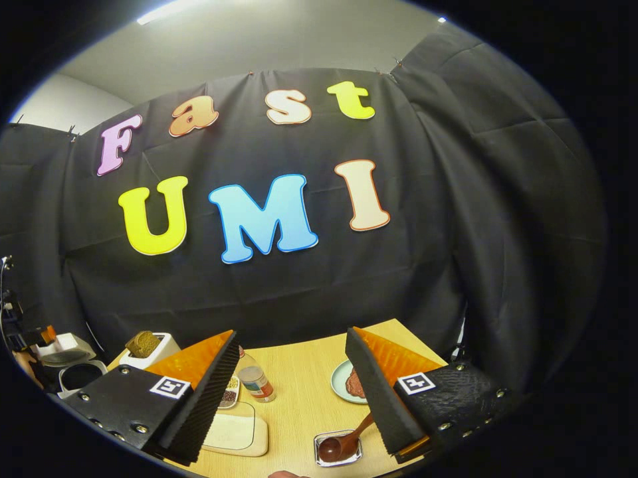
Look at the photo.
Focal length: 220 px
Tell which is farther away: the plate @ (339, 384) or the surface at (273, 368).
The surface at (273, 368).
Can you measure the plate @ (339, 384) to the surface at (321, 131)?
Roughly 0.982 meters.
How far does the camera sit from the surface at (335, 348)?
Roughly 0.592 meters.
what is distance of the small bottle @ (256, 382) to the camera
Roughly 0.350 meters.
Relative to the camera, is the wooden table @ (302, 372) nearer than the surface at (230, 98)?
Yes.
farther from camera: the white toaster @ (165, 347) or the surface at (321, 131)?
The surface at (321, 131).
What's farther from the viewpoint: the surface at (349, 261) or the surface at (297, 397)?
The surface at (349, 261).
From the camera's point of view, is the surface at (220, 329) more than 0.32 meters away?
Yes.
